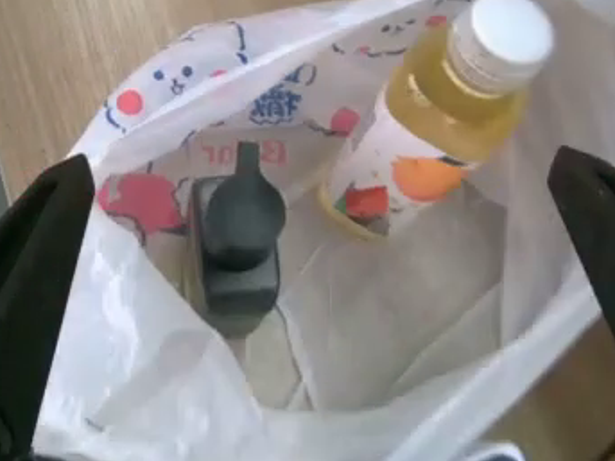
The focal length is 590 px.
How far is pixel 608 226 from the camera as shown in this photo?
0.340ft

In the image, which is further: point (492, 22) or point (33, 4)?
point (33, 4)

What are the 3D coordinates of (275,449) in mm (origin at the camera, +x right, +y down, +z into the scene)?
(-13, 85, 233)

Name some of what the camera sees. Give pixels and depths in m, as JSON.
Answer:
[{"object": "bag", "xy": [237, 400], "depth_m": 0.229}, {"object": "bottle", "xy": [454, 113], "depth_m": 0.267}]

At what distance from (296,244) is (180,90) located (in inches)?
5.68

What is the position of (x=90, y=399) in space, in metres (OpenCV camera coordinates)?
(-0.083, 0.064, 0.221)

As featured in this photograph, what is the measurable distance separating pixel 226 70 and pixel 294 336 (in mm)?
167

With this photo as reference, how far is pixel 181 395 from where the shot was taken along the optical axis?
8.80 inches

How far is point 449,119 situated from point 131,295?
15.9cm

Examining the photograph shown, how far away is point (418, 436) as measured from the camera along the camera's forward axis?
25.4 centimetres

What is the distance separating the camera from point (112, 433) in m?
0.220

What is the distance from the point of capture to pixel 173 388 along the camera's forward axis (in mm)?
224

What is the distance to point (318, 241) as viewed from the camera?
1.246 ft

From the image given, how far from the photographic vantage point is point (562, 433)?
380 mm

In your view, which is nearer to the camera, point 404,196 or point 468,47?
point 468,47

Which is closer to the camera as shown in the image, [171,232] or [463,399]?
[463,399]

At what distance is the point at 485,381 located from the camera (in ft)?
0.880

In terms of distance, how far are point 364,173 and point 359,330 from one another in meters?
0.102
